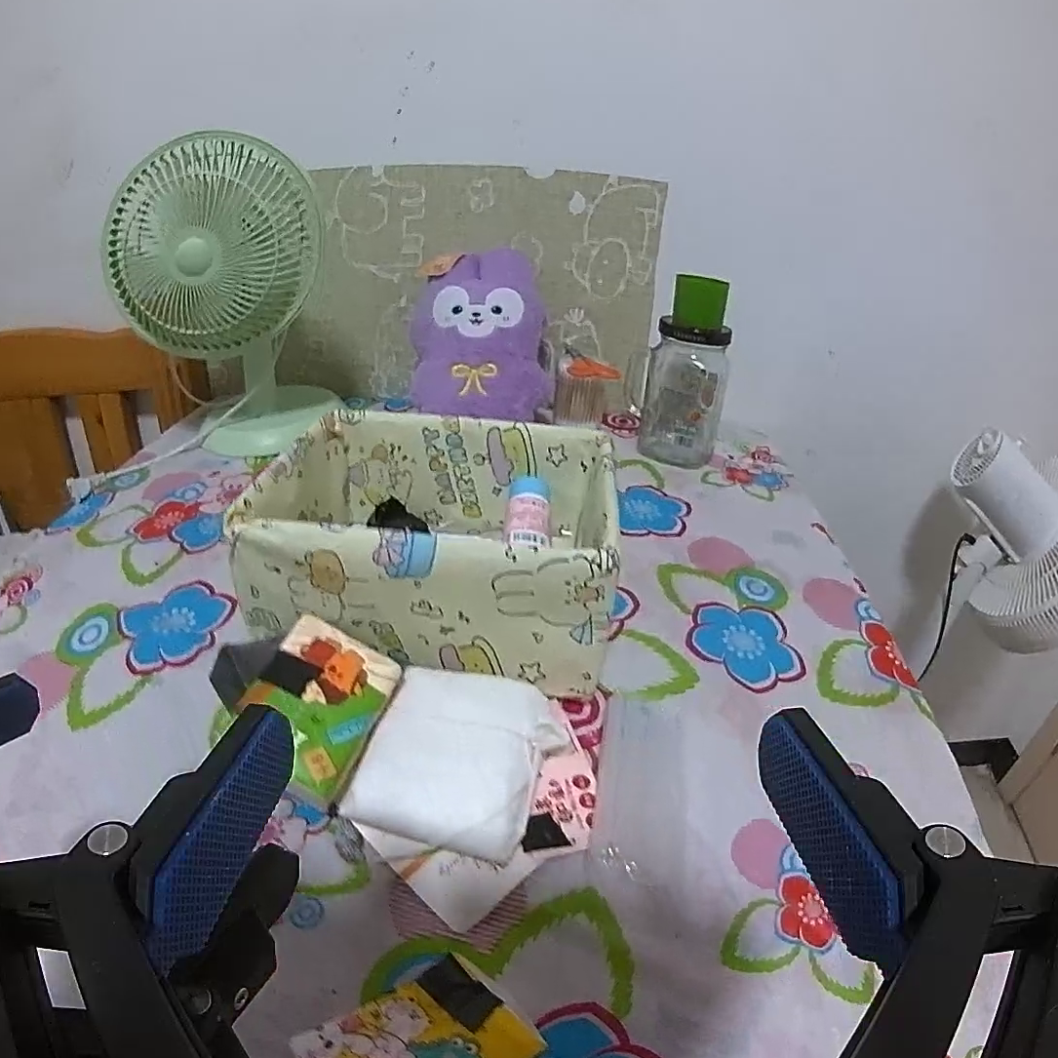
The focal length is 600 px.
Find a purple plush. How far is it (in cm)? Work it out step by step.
Pixel: (482, 335)
Edge pixels: (409, 331), (543, 335)
Apparent span = √((543 − 409)² + (335 − 331)²) = 134 px
Physical span ≈ 13.8 cm
Distance = focal length × physical span / apparent span = 600 × 13.8 / 134 = 61.8 cm
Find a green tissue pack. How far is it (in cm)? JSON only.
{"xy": [326, 687], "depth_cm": 24.1}
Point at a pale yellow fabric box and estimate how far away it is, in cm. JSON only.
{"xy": [423, 589], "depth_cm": 27.7}
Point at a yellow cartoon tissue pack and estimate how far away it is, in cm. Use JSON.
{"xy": [423, 1049], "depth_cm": 14.3}
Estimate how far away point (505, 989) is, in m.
0.186
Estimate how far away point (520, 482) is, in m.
0.395
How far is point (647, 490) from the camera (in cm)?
53.7
